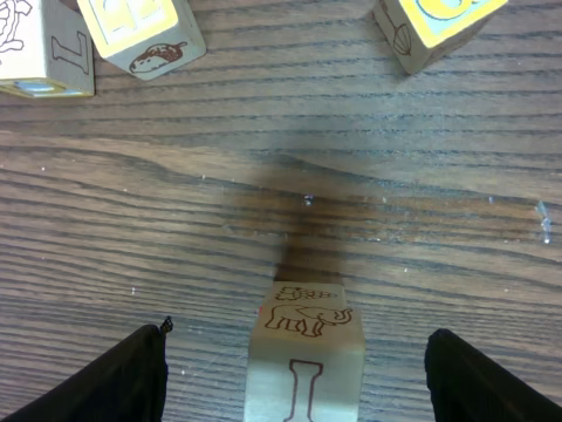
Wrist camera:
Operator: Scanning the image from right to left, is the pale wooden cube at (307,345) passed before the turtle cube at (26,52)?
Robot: yes
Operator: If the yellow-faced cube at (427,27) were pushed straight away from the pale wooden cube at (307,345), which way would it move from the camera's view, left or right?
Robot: right
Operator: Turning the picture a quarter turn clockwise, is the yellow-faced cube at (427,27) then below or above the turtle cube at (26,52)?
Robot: below
